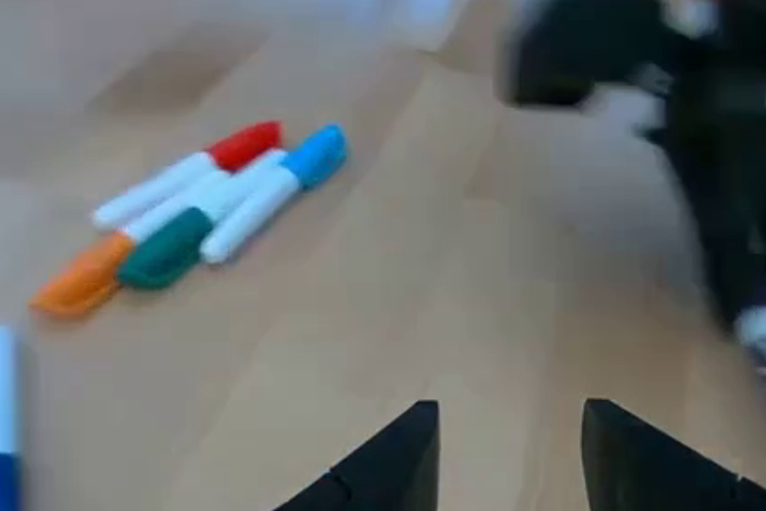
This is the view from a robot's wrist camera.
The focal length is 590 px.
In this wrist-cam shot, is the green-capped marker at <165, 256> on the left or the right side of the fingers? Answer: left
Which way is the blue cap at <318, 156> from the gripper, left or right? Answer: left
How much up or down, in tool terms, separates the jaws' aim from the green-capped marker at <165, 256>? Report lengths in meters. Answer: up by 0.007
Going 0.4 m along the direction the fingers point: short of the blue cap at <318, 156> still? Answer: Nope.
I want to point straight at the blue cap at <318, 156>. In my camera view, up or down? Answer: up
